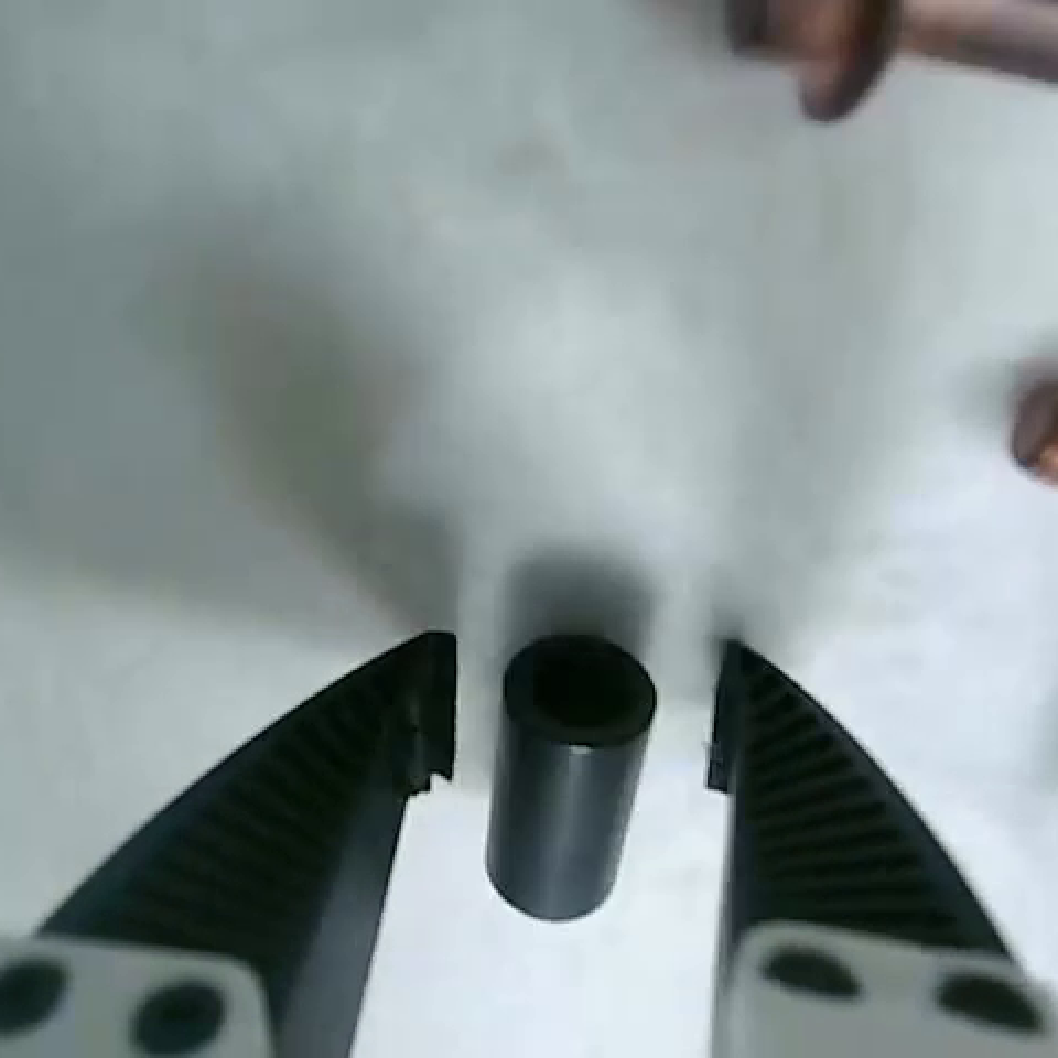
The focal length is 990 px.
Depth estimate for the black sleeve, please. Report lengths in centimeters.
The camera is 12.1cm from the black sleeve.

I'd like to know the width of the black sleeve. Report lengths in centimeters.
Close to 1.9cm.

